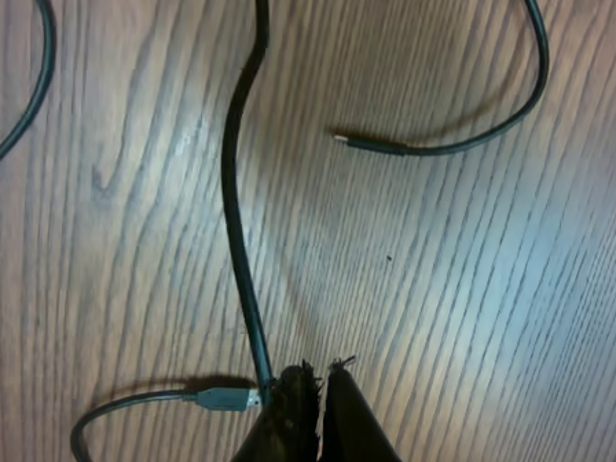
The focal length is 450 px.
Q1. please estimate depth for the spot at pixel 409,396
Round it. Don't use digits.
A1. Twenty-seven centimetres

Q2. distance camera the spot at pixel 389,303
Round it. Don't use digits.
A2. Twenty-five centimetres

Q3. For this image, is the spot at pixel 304,51 less than 8.9 centimetres away from the camera? Yes or no?
A3. No

Q4. I want to know how far the spot at pixel 293,288 is from the camera. Round it. Don't use digits.
A4. Twenty-five centimetres

